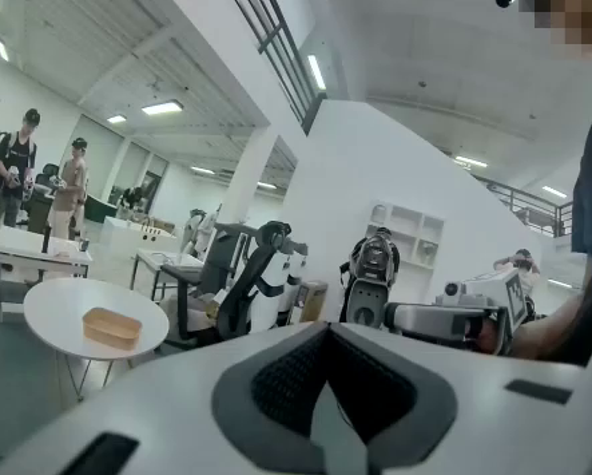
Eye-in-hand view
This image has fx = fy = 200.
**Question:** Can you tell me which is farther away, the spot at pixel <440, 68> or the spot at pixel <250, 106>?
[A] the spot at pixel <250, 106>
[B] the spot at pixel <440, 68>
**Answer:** B

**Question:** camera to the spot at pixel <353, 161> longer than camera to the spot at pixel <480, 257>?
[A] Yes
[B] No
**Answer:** A

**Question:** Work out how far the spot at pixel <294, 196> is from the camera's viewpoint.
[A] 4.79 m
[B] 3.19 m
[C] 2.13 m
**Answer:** B

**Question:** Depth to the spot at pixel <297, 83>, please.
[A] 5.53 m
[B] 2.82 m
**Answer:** B

